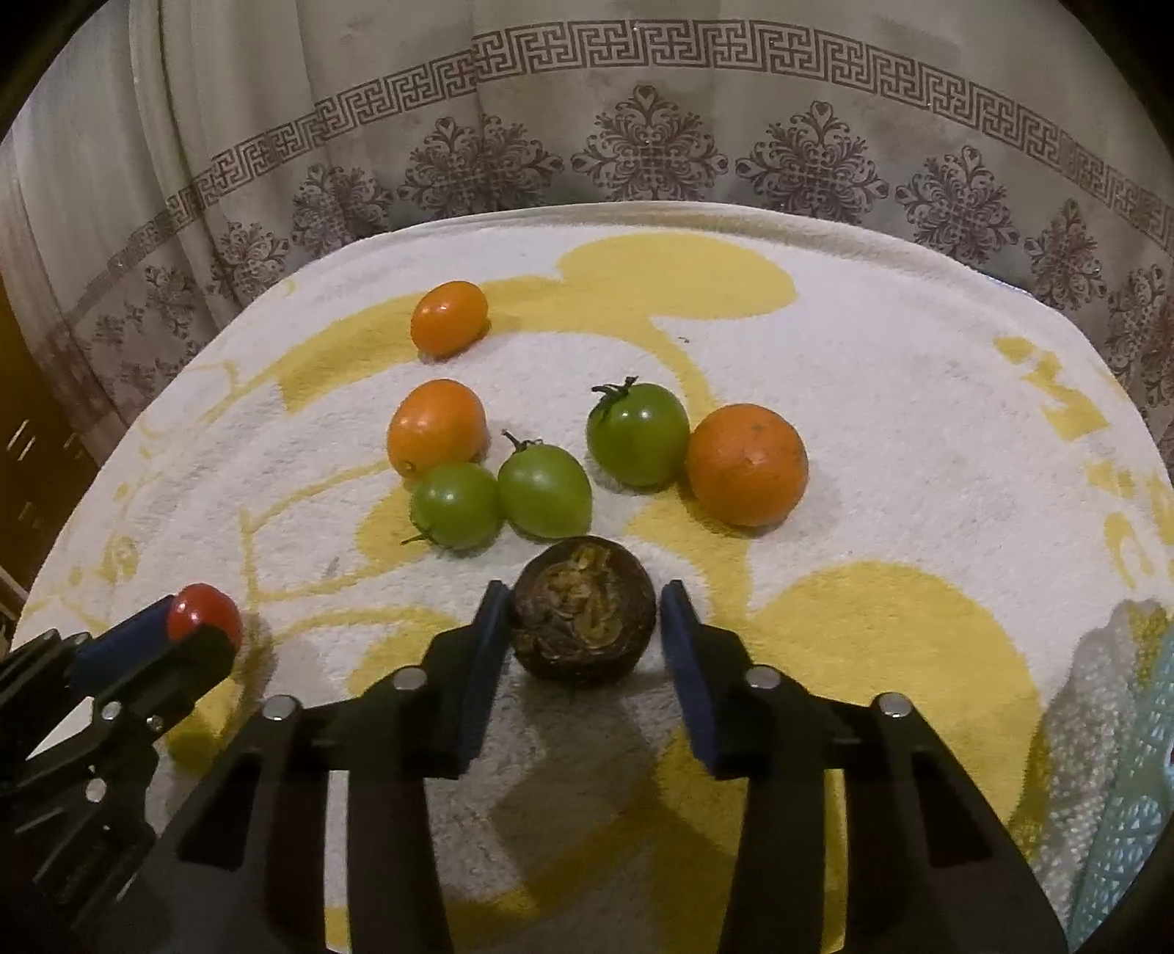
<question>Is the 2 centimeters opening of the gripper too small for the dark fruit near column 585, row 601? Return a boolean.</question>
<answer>true</answer>
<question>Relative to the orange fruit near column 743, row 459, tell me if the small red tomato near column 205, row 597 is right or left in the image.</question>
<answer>left</answer>
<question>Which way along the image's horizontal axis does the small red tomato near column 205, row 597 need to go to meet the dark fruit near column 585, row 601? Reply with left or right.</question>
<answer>right</answer>
